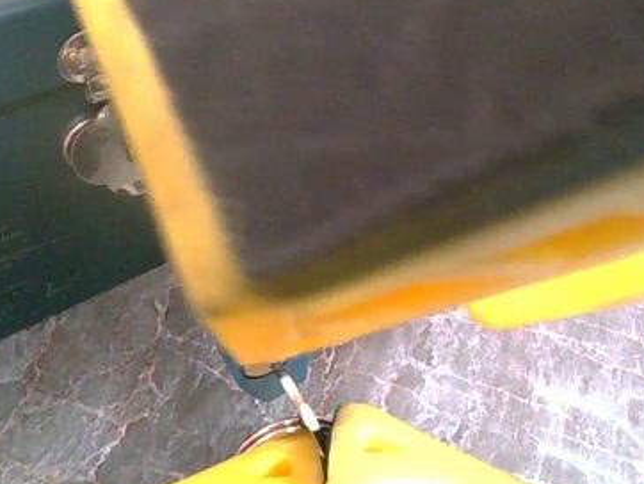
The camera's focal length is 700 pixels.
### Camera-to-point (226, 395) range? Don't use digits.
one hundred forty millimetres

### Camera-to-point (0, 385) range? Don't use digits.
one hundred thirty-five millimetres

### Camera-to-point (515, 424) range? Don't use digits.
one hundred forty-five millimetres

